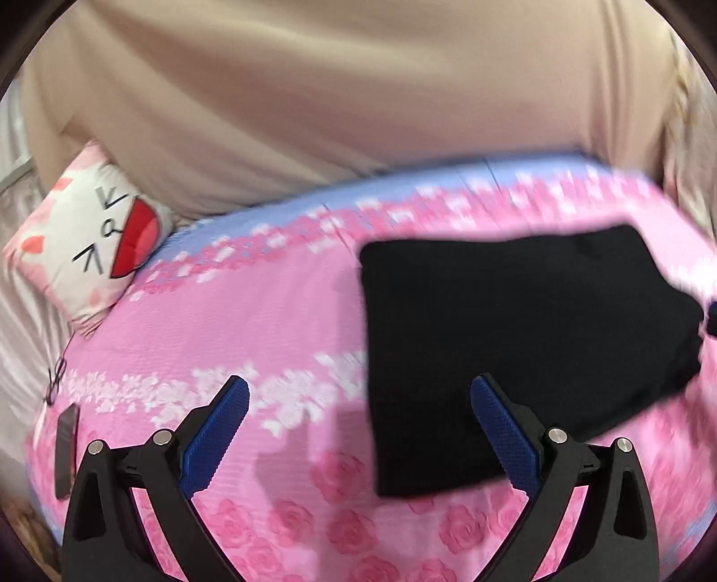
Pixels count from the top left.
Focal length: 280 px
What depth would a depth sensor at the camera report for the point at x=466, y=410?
It's about 7.0 inches away.
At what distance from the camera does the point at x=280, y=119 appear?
14.5 inches.
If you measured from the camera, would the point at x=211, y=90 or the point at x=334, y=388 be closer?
It's the point at x=334, y=388.
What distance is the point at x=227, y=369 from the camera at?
It's 10.0 inches away.
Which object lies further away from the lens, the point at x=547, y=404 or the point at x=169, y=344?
That would be the point at x=169, y=344.
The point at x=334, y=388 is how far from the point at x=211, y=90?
My estimate is 19.0 inches.
